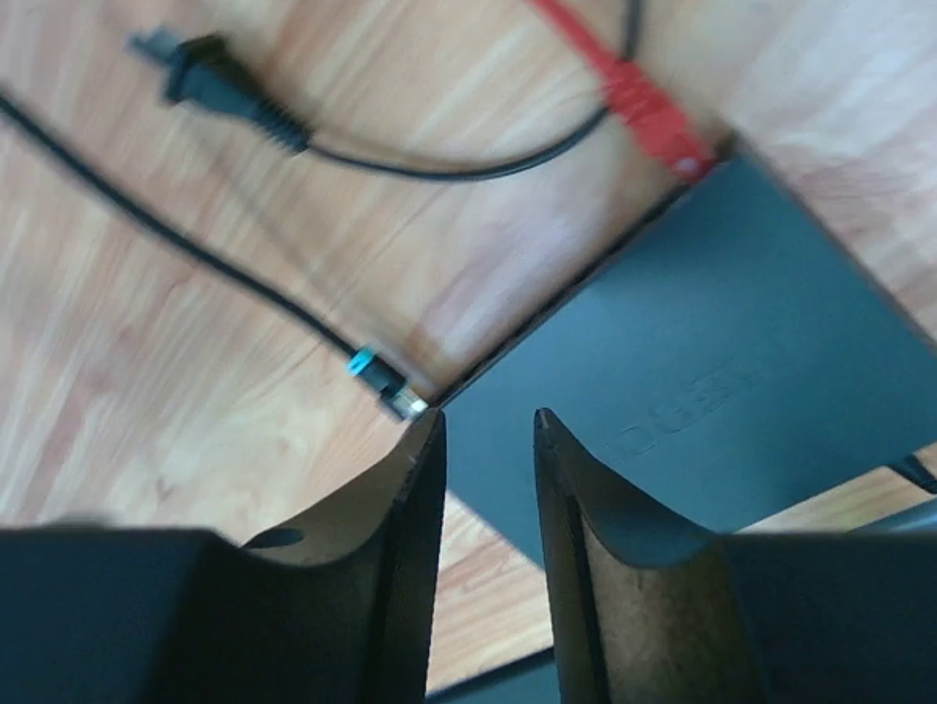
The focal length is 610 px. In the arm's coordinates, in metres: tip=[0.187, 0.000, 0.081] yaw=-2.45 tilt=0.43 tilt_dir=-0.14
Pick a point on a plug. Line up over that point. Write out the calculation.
Plug: pixel (207, 76)
Where the gripper would land: (534, 328)
Offset right in the image ≈ -0.102 m
Offset up in the image ≈ 0.069 m
Image right, in the arm's axes = (cos(yaw), sin(yaw)) = (cos(-2.45), sin(-2.45)) = (-0.770, -0.638)
Image up, in the arm's axes = (-sin(yaw), cos(yaw)) = (0.638, -0.770)
Move = offset right × image right + offset up × image up = -0.102 × (-0.770, -0.638) + 0.069 × (0.638, -0.770) = (0.123, 0.012) m
Target = tip + move = (0.187, 0.000) + (0.123, 0.012) = (0.310, 0.012) m
Distance to move = √(0.123² + 0.012²) = 0.124 m
Already lined up (within 0.02 m)? 0.124 ≥ 0.02, so no
